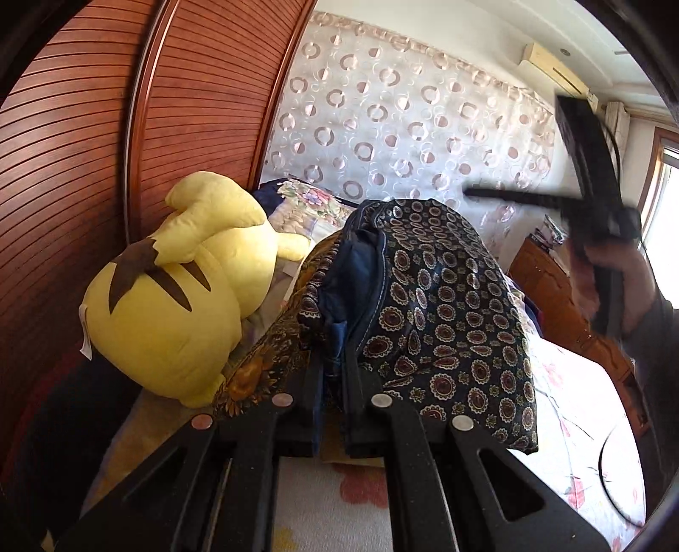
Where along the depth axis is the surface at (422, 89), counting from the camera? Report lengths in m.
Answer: Approx. 1.371 m.
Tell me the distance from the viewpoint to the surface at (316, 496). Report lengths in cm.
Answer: Approx. 10.1 cm.
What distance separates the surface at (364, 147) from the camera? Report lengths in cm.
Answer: Approx. 166.9 cm.
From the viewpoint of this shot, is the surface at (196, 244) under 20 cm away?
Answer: No.
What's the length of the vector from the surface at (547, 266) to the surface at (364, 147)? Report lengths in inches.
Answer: Approx. 63.5 in.
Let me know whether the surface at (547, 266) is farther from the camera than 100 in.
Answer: No.
